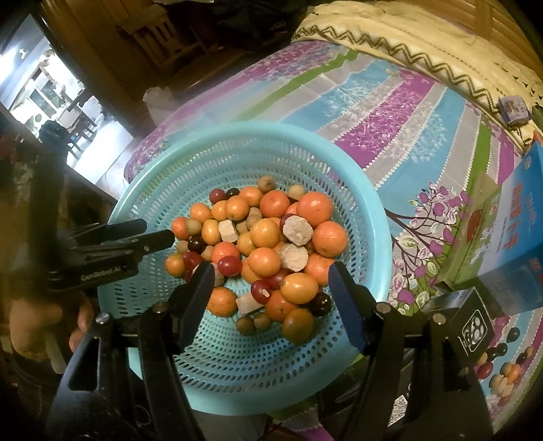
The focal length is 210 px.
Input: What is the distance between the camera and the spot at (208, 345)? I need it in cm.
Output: ~23.2 centimetres.
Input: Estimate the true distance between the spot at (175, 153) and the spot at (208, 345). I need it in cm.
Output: ~27.9 centimetres.
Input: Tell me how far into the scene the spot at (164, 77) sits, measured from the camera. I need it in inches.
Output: ~38.4 inches.
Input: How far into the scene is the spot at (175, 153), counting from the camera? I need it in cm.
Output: ~28.3 centimetres.
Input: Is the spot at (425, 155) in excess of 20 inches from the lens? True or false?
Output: False.
